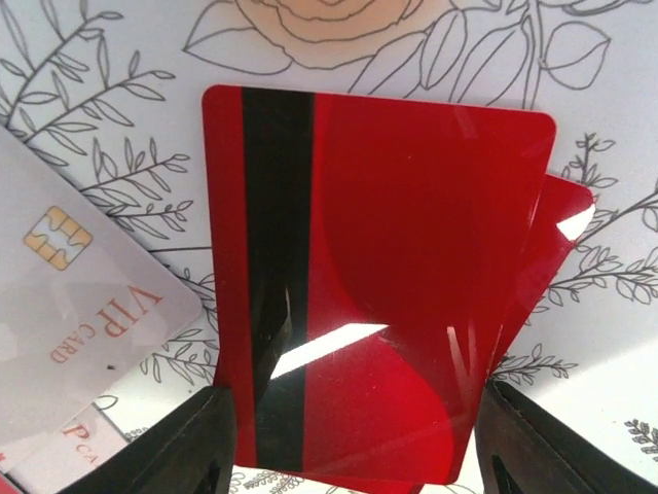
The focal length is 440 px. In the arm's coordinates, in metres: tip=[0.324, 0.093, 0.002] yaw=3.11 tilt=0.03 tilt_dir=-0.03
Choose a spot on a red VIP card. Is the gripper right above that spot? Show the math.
Red VIP card: pixel (375, 192)
Spot straight below the gripper: (360, 408)
Offset right in the picture: about 0.003 m
Offset up in the picture: about 0.049 m
Picture right, in the arm's axes = (cos(yaw), sin(yaw)) = (cos(3.11), sin(3.11)) = (-1.000, 0.032)
Picture up, in the arm's axes = (-sin(yaw), cos(yaw)) = (-0.032, -1.000)
Move = offset right * picture right + offset up * picture up = 0.003 * (-1.000, 0.032) + 0.049 * (-0.032, -1.000) = (-0.005, -0.049) m
New position = tip + move = (0.324, 0.093) + (-0.005, -0.049) = (0.319, 0.044) m
Distance to move = sqrt((-0.005)^2 + (-0.049)^2) = 0.049 m
Lined up (within 0.02 m)? 0.049 >= 0.02, so no
